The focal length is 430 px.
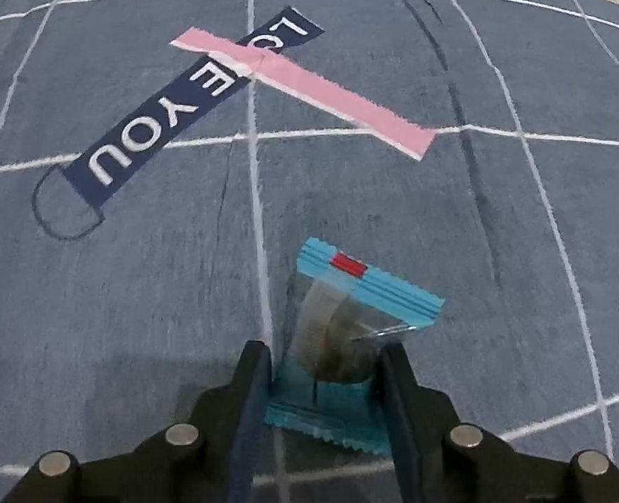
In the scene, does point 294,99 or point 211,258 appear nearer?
point 211,258

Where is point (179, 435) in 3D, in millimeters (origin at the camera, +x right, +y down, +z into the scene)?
(-26, 37, 77)

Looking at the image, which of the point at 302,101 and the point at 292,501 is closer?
the point at 292,501

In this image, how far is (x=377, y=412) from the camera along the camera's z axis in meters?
0.118

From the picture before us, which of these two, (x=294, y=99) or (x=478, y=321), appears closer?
(x=478, y=321)

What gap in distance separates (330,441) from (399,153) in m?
0.113

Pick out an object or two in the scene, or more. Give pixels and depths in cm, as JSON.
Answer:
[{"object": "blue candy wrapper", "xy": [341, 351], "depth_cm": 11.7}]

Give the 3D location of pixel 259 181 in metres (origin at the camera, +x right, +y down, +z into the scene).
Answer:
(-0.019, -0.026, 0.159)

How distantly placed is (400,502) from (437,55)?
0.657 feet

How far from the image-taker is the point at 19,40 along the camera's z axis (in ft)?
0.610

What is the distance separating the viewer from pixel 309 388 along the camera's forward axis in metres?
0.120

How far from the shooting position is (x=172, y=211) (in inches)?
6.00

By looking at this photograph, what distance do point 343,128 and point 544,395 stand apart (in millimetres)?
132

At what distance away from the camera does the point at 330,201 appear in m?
0.158

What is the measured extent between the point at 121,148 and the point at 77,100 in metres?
0.042

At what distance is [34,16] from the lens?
0.637ft

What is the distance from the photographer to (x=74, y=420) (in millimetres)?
120

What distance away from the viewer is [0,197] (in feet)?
0.487
